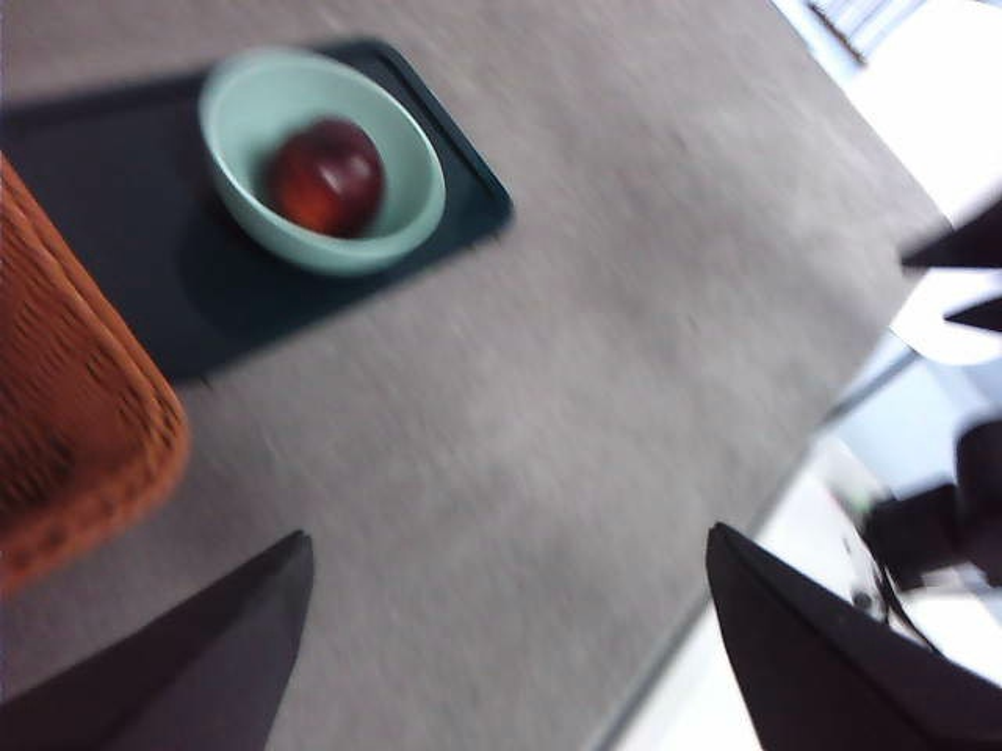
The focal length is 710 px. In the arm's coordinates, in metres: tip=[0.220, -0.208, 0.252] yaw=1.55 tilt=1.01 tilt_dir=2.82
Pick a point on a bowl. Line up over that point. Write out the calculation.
Bowl: at (392, 218)
Going straight down, the gripper lands at: (282, 724)
Gap right in the image: about 0.011 m
Gap up in the image: about 0.259 m
Image right, in the arm's axes = (cos(yaw), sin(yaw)) = (cos(1.55), sin(1.55)) = (0.021, 1.000)
Image up, in the arm's axes = (-sin(yaw), cos(yaw)) = (-1.000, 0.021)
Move = gap right * image right + gap up * image up = 0.011 * (0.021, 1.000) + 0.259 * (-1.000, 0.021) = (-0.259, 0.016) m
Target = tip + move = (0.220, -0.208) + (-0.259, 0.016) = (-0.039, -0.192) m
Distance to move = sqrt((-0.259)^2 + 0.016^2) = 0.259 m
Lined up before the move (within 0.02 m)? 0.259 >= 0.02, so no
